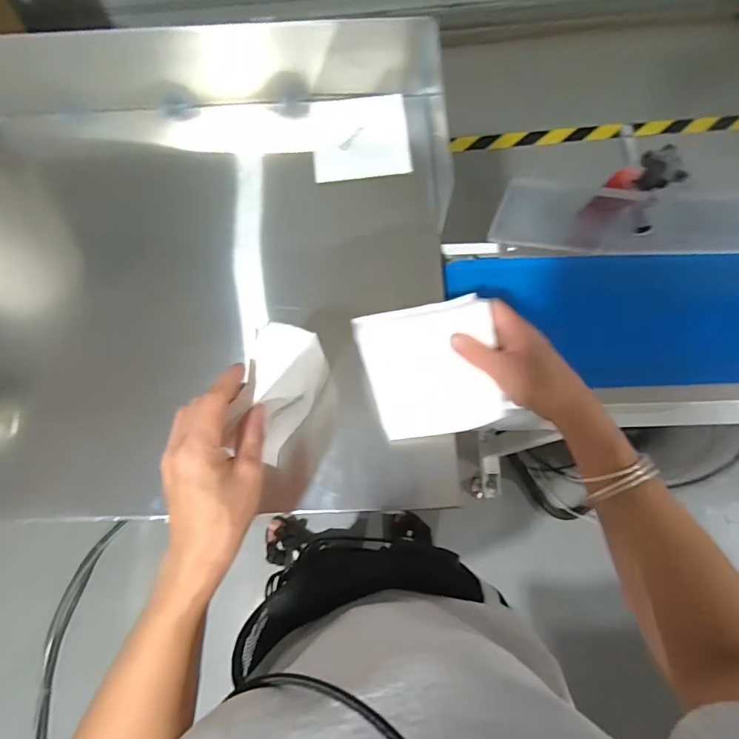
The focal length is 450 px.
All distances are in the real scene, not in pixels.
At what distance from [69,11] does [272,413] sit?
1.97 m

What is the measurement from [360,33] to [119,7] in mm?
1674

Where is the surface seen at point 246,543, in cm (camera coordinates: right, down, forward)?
(-33.4, 47.2, 122.5)

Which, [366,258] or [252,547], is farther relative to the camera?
[252,547]

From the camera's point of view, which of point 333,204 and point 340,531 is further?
point 340,531

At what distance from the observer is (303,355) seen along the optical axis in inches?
15.03

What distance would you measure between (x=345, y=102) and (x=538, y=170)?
1.32m

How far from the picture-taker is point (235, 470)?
1.035ft

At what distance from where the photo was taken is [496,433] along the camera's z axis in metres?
1.17

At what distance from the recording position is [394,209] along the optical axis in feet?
1.78

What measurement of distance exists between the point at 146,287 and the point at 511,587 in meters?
1.21

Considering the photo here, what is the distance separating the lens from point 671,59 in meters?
1.95

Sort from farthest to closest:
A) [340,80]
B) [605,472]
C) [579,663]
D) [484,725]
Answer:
[579,663], [340,80], [605,472], [484,725]

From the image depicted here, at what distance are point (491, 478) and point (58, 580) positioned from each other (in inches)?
57.74

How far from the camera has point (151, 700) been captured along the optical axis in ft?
0.95

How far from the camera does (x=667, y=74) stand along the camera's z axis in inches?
78.51

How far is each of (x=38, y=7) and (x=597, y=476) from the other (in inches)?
84.01

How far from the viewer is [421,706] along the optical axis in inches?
8.28

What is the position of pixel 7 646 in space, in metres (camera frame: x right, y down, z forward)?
(-1.115, 0.853, 1.393)

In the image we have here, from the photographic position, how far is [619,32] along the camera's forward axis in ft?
6.35

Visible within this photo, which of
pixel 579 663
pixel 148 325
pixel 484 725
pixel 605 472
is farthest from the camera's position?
pixel 579 663

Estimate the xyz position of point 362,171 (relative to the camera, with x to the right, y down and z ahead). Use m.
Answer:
(-0.009, -0.241, 0.550)
